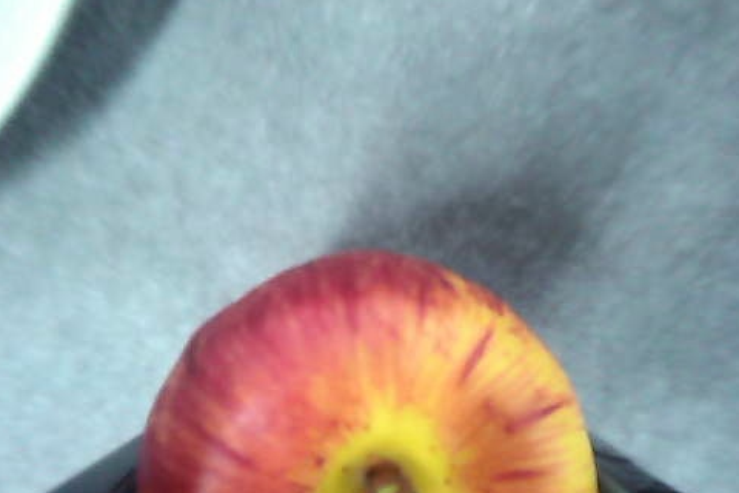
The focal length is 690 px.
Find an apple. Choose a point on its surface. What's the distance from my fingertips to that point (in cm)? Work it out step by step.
Where the fingertips would meet: pixel (365, 435), depth ≈ 13.4 cm
Apple: pixel (365, 446), depth ≈ 8.7 cm
Ahead = object depth - fingertip depth = 8.7 - 13.4 = -4.7 cm
Right of the fingertips ≈ 0.0 cm
Down from the fingertips ≈ -0.8 cm
Distance = √(ahead² + right² + down²) = √((-4.7)² + 0.0² + (-0.8)²) = 4.8 cm
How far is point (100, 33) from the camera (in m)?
0.156
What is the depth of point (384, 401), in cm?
8.7
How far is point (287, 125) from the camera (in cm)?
15.4
